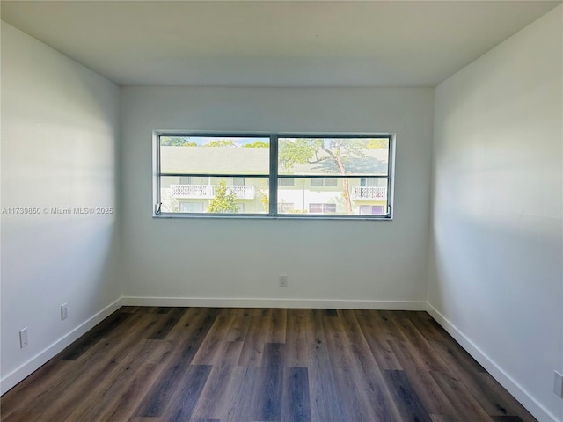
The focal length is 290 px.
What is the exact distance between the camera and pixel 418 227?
3207 mm

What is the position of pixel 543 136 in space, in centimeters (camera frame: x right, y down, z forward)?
(159, -45, 177)

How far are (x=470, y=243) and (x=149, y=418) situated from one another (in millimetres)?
2675

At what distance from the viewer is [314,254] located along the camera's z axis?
3.26m

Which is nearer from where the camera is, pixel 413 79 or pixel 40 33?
pixel 40 33

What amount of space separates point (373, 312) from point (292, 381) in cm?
146

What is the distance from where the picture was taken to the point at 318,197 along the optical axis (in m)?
3.29

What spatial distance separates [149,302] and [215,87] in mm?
2516

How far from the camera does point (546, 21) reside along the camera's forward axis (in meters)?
1.74

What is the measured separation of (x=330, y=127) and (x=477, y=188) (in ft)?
4.93

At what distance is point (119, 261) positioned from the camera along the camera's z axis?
3.26 metres

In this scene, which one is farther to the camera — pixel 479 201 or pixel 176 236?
pixel 176 236

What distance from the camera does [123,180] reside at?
3232mm

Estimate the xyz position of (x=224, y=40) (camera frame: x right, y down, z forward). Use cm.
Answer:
(-41, -122, 209)

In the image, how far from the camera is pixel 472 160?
8.08 feet

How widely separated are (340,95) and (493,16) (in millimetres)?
1498

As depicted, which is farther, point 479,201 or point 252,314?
point 252,314

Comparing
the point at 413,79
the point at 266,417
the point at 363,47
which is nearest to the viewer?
the point at 266,417

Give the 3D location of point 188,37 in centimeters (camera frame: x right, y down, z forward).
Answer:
(-65, -122, 204)

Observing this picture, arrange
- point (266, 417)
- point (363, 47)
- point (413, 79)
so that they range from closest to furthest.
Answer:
point (266, 417)
point (363, 47)
point (413, 79)

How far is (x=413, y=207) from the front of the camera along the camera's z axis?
126 inches

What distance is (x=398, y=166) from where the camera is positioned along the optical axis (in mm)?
3166

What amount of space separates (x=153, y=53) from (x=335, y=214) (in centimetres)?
229
